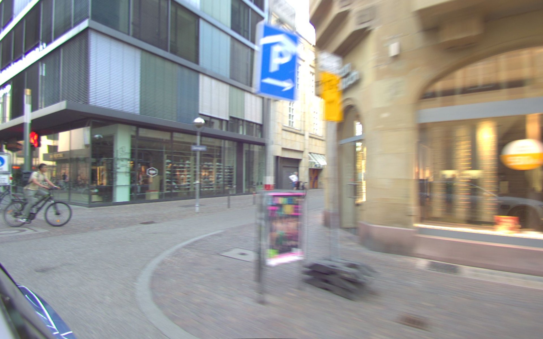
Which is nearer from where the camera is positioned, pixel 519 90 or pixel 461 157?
pixel 461 157

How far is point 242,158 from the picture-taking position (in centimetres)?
2026

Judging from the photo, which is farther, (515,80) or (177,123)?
(177,123)

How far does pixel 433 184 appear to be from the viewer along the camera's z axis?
5.22m

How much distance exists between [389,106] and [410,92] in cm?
40

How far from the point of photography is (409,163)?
507 centimetres

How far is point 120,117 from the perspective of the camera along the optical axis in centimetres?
1240

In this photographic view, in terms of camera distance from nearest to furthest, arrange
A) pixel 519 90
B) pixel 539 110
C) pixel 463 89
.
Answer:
pixel 539 110
pixel 519 90
pixel 463 89

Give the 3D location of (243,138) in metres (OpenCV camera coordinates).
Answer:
(-1.62, -2.00, 19.44)

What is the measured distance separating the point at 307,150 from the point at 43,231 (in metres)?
23.8

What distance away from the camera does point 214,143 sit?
18.5 m

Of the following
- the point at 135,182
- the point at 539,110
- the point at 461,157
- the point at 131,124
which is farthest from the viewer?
the point at 135,182

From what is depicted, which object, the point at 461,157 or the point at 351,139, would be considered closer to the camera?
the point at 461,157

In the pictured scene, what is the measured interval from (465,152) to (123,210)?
11.8 meters

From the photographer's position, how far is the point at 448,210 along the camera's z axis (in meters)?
5.22

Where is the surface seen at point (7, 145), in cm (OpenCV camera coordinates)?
(-1803, -153, 1955)

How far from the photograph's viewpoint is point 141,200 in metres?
15.9

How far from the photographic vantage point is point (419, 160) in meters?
5.10

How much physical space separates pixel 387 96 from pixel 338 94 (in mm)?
2071

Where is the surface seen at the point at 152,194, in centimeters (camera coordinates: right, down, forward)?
(-601, 133, 1470)

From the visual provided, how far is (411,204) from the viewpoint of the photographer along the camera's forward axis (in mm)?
4986

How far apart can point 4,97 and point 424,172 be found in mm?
26355

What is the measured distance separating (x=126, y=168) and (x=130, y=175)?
396mm
